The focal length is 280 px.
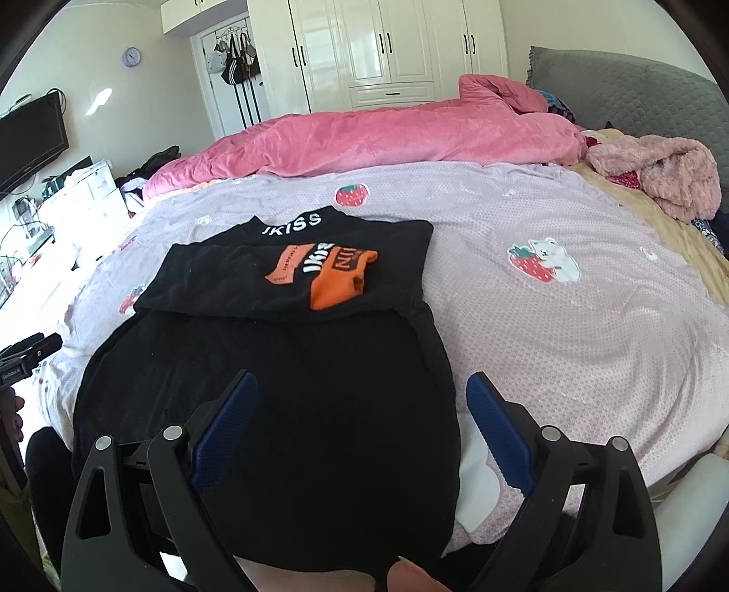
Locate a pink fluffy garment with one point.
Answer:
(656, 177)

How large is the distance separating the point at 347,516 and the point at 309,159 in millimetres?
630

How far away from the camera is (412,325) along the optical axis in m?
0.23

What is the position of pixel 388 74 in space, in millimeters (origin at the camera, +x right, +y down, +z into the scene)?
(244, -2089, 1962)

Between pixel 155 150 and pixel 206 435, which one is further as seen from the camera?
pixel 155 150

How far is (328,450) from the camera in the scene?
15.9cm

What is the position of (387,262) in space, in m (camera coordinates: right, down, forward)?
(0.028, -0.039, 0.297)

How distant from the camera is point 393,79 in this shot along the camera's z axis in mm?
2002

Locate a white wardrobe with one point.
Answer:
(383, 50)

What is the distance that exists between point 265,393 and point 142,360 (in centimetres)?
17.2

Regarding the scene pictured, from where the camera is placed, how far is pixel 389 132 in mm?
494

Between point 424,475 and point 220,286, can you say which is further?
point 220,286

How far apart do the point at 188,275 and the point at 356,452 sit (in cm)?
31.0

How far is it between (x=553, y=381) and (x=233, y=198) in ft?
2.15

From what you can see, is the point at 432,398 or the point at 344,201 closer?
the point at 432,398

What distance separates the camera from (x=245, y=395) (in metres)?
0.10

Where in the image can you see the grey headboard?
(638, 94)

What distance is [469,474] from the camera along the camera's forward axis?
0.455 feet

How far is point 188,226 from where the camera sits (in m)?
0.50

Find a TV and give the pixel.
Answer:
[32, 141]

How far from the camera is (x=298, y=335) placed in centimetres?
24.0
